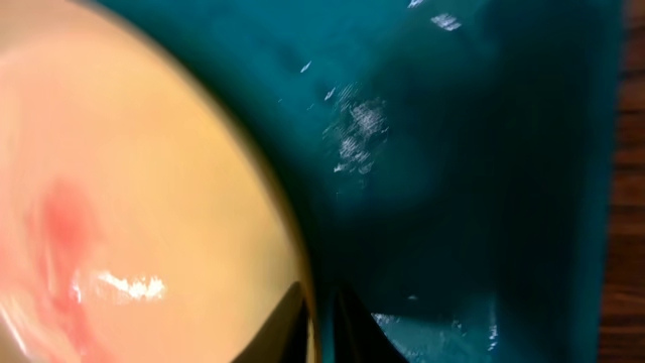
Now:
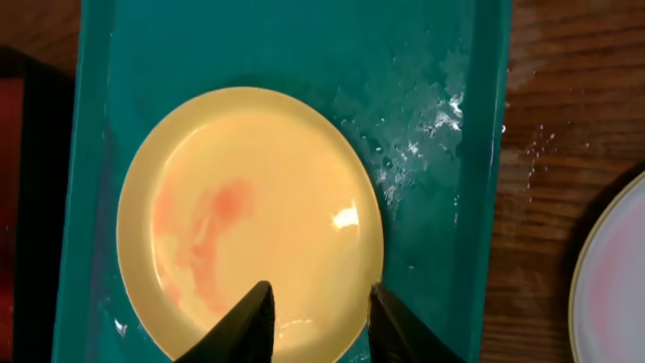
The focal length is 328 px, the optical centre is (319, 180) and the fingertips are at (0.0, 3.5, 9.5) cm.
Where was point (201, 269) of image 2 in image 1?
[75, 331]
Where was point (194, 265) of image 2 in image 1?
[64, 327]
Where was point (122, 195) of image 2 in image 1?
out of view
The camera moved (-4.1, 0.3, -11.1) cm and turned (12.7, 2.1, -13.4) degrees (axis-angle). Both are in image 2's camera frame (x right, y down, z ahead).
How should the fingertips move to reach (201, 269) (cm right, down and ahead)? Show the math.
Same point in image 1: (75, 331)
Lens distortion: small
With the camera's turn undone = (75, 331) rotated by (-12.7, -2.1, 13.4) degrees = (-18, 361)
Disparity in x = -18 - 201 = -219 px
Pixels from centre = -18 - 319 = -337 px
Depth = (focal length * move right - pixels from centre * move ahead) / disparity = (328 * (-4.1) - (-337) * (-11.1)) / (-219) = (-1344.8 - 3740.7) / (-219) = -5085.5 / (-219) = 23.2 cm
Right of the camera = (x - centre x) * depth / focal length = (201 - 319) * 23.2 / 328 = -8.3 cm
Down from the camera = (y - centre y) * depth / focal length = (269 - 180) * 23.2 / 328 = 6.3 cm
Offset = (right, down, depth) - fingertips = (-8.3, 6.3, 23.2) - (0.0, 3.5, 9.5) = (-8.3, 2.8, 13.7) cm
Between the fingers? no
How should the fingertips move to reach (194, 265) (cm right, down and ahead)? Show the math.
Same point in image 1: (64, 327)
Lens distortion: small
With the camera's turn undone = (64, 327) rotated by (-12.7, -2.1, 13.4) degrees = (-28, 353)
Disparity in x = -28 - 194 = -222 px
Pixels from centre = -28 - 319 = -347 px
Depth = (focal length * move right - pixels from centre * move ahead) / disparity = (328 * (-4.1) - (-347) * (-11.1)) / (-222) = (-1344.8 - 3851.7) / (-222) = -5196.5 / (-222) = 23.4 cm
Right of the camera = (x - centre x) * depth / focal length = (194 - 319) * 23.4 / 328 = -8.9 cm
Down from the camera = (y - centre y) * depth / focal length = (265 - 180) * 23.4 / 328 = 6.1 cm
Offset = (right, down, depth) - fingertips = (-8.9, 6.1, 23.4) - (0.0, 3.5, 9.5) = (-8.9, 2.6, 13.9) cm
Between the fingers? no
